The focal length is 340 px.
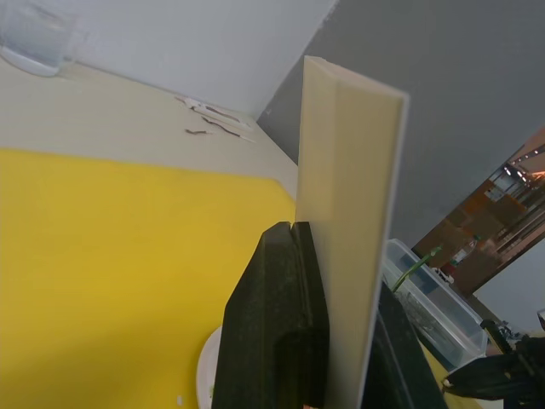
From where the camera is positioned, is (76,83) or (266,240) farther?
(76,83)

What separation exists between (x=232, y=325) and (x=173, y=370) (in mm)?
194

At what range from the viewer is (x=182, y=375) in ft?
0.74

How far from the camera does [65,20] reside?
0.48 meters

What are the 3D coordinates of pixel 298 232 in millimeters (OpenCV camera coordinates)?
(6, 6, 75)

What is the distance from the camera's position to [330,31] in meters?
0.84

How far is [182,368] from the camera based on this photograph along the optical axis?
0.23 metres

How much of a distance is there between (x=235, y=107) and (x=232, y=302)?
85.5cm

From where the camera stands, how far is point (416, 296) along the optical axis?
1.601 feet

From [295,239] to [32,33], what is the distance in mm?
519

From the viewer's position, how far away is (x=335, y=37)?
0.83 m

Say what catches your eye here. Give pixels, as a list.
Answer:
- matchbox [349,247]

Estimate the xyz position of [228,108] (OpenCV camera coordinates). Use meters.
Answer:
(-0.109, -0.244, 0.857)

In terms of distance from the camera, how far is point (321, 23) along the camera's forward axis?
0.85 metres

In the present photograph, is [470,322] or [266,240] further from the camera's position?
[470,322]

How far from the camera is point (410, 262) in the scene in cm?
64.4

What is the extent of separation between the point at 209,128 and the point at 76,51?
252 millimetres
